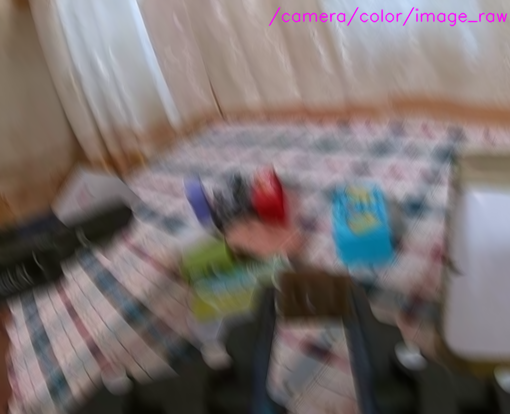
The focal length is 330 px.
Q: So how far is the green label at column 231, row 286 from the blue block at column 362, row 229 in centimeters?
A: Approximately 10.5 centimetres
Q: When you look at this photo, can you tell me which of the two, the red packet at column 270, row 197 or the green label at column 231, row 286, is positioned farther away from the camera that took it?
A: The red packet
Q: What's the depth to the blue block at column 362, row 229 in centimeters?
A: Approximately 23.4 centimetres
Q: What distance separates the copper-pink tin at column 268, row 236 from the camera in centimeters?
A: Approximately 28.9 centimetres
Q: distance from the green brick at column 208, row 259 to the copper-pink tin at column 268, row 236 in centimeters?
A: Approximately 5.8 centimetres
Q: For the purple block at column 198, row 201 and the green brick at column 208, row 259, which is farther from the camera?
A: The purple block
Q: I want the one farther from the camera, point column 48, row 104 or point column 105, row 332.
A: Point column 48, row 104
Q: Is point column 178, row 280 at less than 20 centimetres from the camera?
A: Nope
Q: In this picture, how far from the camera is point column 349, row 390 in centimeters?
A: Approximately 16.4 centimetres
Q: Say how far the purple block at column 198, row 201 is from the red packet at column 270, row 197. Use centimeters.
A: Approximately 9.1 centimetres
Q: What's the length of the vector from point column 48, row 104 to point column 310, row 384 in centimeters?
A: Approximately 132.8 centimetres
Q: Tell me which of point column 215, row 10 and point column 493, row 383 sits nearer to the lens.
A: Point column 493, row 383
